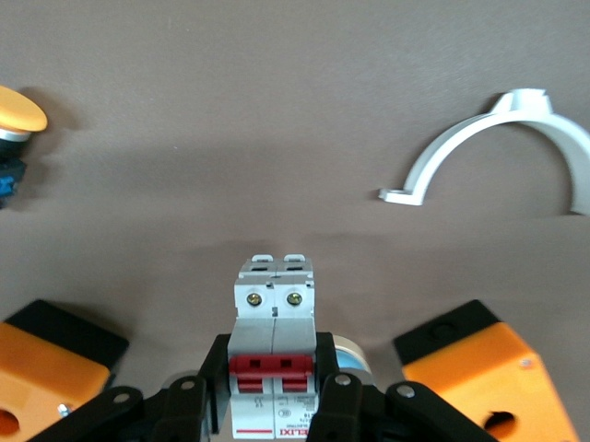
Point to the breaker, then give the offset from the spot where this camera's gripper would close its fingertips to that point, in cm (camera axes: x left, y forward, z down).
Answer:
(273,354), offset (-0.2, -2.6, -0.8)

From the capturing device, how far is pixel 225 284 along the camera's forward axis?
256 millimetres

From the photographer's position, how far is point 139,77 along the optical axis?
8.64 inches

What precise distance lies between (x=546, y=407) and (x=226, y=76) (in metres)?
0.273

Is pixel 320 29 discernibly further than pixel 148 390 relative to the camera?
No

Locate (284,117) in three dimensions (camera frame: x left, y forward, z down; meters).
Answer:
(0.008, 0.225, -0.066)

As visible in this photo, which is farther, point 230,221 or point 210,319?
point 210,319

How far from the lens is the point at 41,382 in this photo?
0.680 ft

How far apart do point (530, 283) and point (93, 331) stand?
320 mm

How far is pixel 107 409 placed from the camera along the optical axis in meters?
0.102

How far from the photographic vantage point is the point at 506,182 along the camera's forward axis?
0.234 meters

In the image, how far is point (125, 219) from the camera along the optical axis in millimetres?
244

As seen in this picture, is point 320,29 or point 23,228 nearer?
point 320,29

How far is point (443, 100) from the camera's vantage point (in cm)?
22.1

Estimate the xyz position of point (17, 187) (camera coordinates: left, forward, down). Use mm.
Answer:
(188, 237, -24)

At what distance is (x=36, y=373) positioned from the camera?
0.210 metres

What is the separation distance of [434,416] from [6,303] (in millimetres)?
304

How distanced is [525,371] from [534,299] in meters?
0.078
